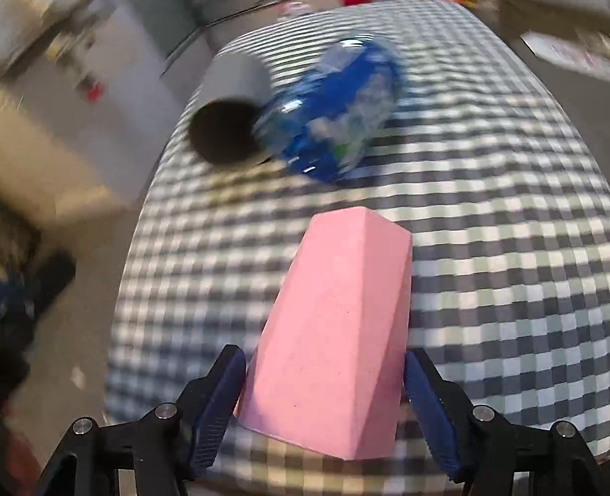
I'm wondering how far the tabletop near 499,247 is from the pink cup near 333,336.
About 4.6 inches.

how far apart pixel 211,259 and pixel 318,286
Somewhere around 4.7 inches.

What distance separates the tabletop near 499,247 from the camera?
Roughly 5.8 inches from the viewpoint.

